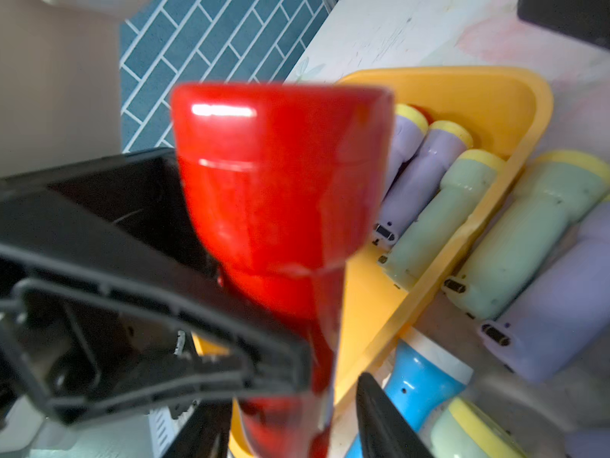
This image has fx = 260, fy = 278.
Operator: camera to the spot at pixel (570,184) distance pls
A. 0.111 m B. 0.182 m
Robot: B
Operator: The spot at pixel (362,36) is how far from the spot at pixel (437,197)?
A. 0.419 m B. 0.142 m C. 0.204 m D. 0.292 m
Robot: A
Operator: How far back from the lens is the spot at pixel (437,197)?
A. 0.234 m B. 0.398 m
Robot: A
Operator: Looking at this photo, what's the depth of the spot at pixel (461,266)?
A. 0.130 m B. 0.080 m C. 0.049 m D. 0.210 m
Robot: D
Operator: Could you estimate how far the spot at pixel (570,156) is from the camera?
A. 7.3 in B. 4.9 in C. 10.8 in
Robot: A
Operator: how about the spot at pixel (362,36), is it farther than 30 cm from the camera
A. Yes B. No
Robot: A
